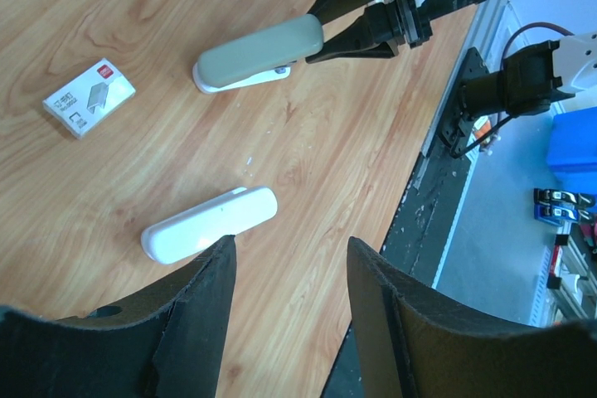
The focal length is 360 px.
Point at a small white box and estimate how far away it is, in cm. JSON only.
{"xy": [89, 99], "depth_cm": 25.2}
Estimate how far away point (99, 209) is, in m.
0.268
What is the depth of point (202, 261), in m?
0.111
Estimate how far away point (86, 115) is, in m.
0.251
